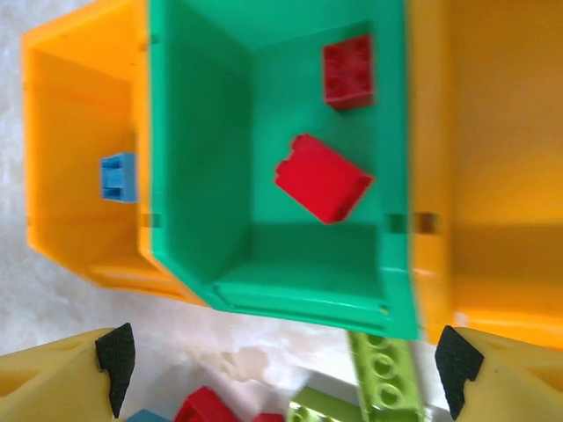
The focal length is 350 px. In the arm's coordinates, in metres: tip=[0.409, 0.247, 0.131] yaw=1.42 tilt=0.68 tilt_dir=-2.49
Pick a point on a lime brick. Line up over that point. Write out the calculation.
Lime brick: at (387, 378)
Spot straight below the gripper: (365, 292)
Offset right in the picture: about 0.003 m
Offset up in the picture: about -0.052 m
Picture right, in the arm's axes = (cos(yaw), sin(yaw)) = (cos(1.42), sin(1.42)) = (0.150, 0.989)
Picture up, in the arm's axes = (-sin(yaw), cos(yaw)) = (-0.989, 0.150)
Move = offset right * picture right + offset up * picture up = 0.003 * (0.150, 0.989) + (-0.052) * (-0.989, 0.150) = (0.052, -0.005) m
New position = tip + move = (0.409, 0.247) + (0.052, -0.005) = (0.461, 0.242) m
Distance to move = sqrt(0.052^2 + (-0.005)^2) = 0.052 m
Lined up before the move (within 0.02 m)? 0.052 >= 0.02, so no
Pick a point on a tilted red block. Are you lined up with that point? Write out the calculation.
Tilted red block: at (321, 180)
Spot straight below the gripper: (365, 292)
Offset right in the picture: about -0.023 m
Offset up in the picture: about 0.053 m
Picture right, in the arm's axes = (cos(yaw), sin(yaw)) = (cos(1.42), sin(1.42)) = (0.150, 0.989)
Picture up, in the arm's axes = (-sin(yaw), cos(yaw)) = (-0.989, 0.150)
Move = offset right * picture right + offset up * picture up = -0.023 * (0.150, 0.989) + 0.053 * (-0.989, 0.150) = (-0.056, -0.015) m
New position = tip + move = (0.409, 0.247) + (-0.056, -0.015) = (0.353, 0.232) m
Distance to move = sqrt((-0.056)^2 + (-0.015)^2) = 0.058 m
Lined up (within 0.02 m)? 0.058 >= 0.02, so no
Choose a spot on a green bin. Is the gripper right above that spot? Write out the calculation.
Green bin: at (202, 176)
Spot straight below the gripper: (365, 292)
Offset right in the picture: about -0.088 m
Offset up in the picture: about 0.057 m
Picture right, in the arm's axes = (cos(yaw), sin(yaw)) = (cos(1.42), sin(1.42)) = (0.150, 0.989)
Picture up, in the arm's axes = (-sin(yaw), cos(yaw)) = (-0.989, 0.150)
Move = offset right * picture right + offset up * picture up = -0.088 * (0.150, 0.989) + 0.057 * (-0.989, 0.150) = (-0.070, -0.078) m
New position = tip + move = (0.409, 0.247) + (-0.070, -0.078) = (0.339, 0.169) m
Distance to move = sqrt((-0.070)^2 + (-0.078)^2) = 0.105 m
Lined up (within 0.02 m)? 0.105 >= 0.02, so no
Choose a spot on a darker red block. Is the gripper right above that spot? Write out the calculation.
Darker red block: at (349, 72)
Spot straight below the gripper: (365, 292)
Offset right in the picture: about -0.013 m
Offset up in the picture: about 0.110 m
Picture right, in the arm's axes = (cos(yaw), sin(yaw)) = (cos(1.42), sin(1.42)) = (0.150, 0.989)
Picture up, in the arm's axes = (-sin(yaw), cos(yaw)) = (-0.989, 0.150)
Move = offset right * picture right + offset up * picture up = -0.013 * (0.150, 0.989) + 0.110 * (-0.989, 0.150) = (-0.111, 0.004) m
New position = tip + move = (0.409, 0.247) + (-0.111, 0.004) = (0.298, 0.251) m
Distance to move = sqrt((-0.111)^2 + 0.004^2) = 0.111 m
Lined up (within 0.02 m)? 0.111 >= 0.02, so no
